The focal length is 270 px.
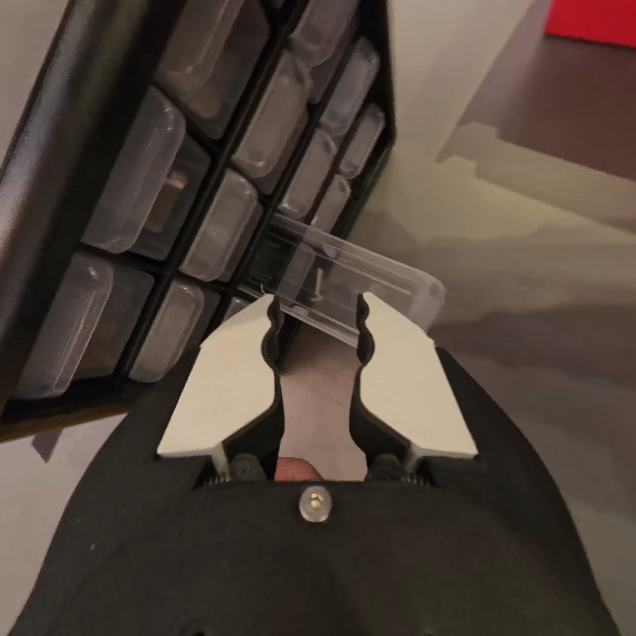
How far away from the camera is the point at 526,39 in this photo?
0.23 metres

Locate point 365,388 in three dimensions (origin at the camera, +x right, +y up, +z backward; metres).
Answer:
(0.014, -0.020, -0.076)

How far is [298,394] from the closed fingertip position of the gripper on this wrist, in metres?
0.15

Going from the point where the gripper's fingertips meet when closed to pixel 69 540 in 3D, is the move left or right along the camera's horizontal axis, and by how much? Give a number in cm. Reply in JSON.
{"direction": "left", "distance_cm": 4.5}

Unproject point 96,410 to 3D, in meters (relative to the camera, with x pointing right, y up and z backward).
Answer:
(-0.095, -0.040, -0.115)

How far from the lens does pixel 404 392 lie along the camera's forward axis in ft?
0.25

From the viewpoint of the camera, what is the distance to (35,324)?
0.08 meters

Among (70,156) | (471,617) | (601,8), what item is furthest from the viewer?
(601,8)

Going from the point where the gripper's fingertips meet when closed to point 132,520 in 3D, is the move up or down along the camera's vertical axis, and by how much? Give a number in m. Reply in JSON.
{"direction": "down", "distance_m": 0.048}

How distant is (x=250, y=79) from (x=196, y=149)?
42 millimetres

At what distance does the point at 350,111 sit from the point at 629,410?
278 mm

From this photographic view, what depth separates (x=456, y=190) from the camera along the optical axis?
0.24m

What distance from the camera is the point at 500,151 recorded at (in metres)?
0.23

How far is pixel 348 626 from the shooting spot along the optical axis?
37mm

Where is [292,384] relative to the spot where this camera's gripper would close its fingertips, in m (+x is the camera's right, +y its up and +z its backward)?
(-0.026, -0.078, -0.129)

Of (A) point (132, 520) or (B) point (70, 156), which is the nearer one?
(A) point (132, 520)

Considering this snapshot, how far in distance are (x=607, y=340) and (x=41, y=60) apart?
12.58 inches

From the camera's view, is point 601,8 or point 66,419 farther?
point 601,8

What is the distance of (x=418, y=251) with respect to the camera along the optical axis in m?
0.24

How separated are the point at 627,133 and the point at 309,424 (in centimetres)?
34.8

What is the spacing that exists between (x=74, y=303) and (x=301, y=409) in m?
0.21

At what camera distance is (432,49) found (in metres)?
0.26

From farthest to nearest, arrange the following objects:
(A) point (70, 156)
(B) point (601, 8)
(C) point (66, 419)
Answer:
(B) point (601, 8) > (C) point (66, 419) > (A) point (70, 156)

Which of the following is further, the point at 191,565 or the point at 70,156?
the point at 70,156

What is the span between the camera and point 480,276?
225mm

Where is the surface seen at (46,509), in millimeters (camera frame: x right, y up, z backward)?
(-380, -268, -374)

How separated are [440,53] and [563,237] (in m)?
0.21
